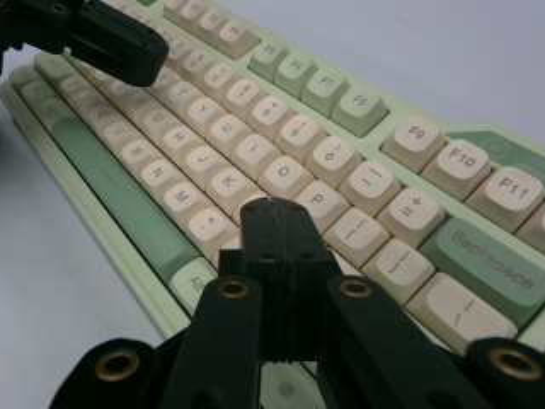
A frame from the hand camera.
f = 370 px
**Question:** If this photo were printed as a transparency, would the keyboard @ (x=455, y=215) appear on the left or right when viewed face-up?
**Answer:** right

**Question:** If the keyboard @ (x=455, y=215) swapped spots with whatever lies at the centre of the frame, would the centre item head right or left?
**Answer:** right

